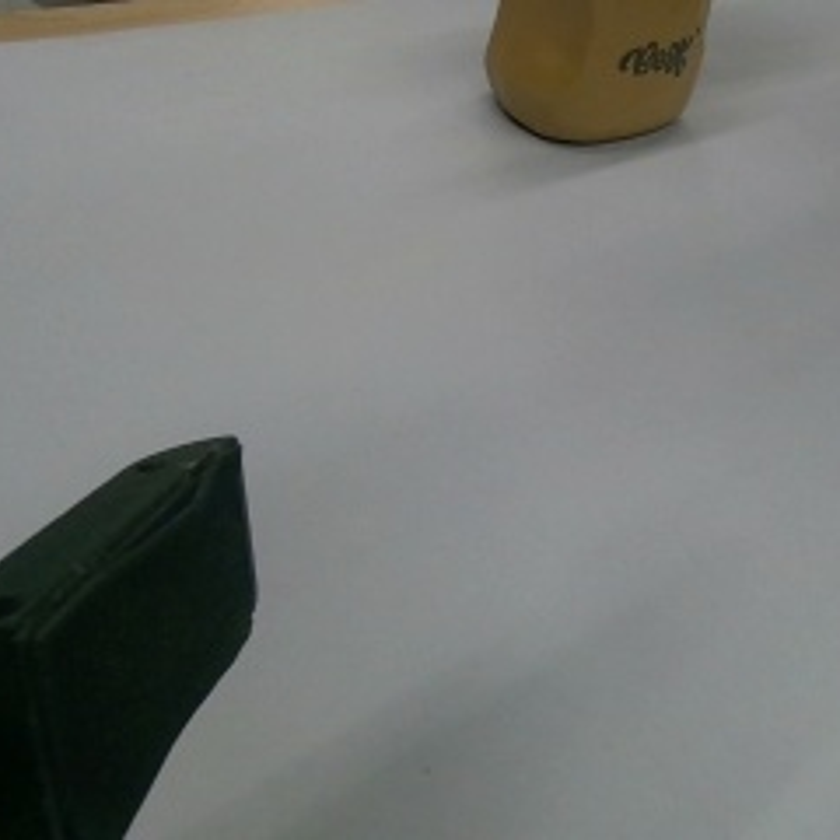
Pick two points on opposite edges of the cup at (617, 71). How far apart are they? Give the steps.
Physical size ≈ 8.1 cm
Edge pixels: (488, 71), (698, 71)
Apparent size = 698 − 488 = 210 px
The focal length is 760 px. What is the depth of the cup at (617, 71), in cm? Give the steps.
Distance from the camera = focal length × physical size ÷ apparent size = 760 × 8.1 ÷ 210 = 29.3 cm
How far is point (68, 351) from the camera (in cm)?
18.7
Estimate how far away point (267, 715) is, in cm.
13.1
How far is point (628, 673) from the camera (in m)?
0.144
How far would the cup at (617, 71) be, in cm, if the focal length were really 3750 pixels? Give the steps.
Distance from the camera = focal length × physical size ÷ apparent size = 3750 × 8.1 ÷ 210 = 144.6 cm
